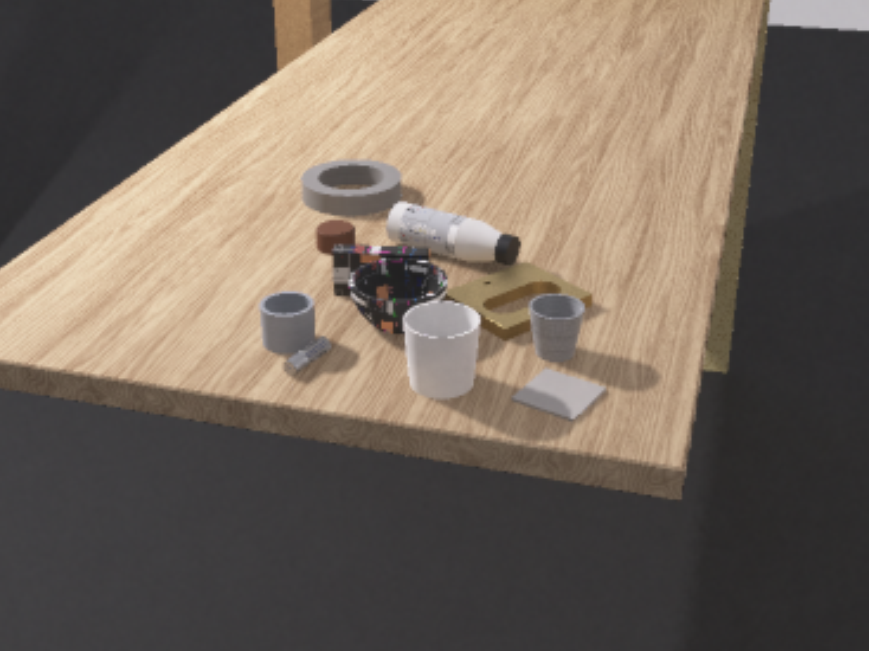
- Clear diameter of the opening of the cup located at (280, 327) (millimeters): 40
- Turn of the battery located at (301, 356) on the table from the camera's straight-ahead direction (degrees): 31
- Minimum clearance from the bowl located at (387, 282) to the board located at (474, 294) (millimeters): 13
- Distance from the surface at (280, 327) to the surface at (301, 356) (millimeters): 36
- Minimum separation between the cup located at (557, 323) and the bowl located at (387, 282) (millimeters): 81
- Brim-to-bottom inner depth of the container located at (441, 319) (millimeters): 57
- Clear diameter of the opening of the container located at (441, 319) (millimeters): 59
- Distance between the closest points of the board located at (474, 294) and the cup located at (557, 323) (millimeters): 22
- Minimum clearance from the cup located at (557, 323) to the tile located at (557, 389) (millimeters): 16
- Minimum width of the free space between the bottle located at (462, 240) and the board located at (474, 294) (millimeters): 8
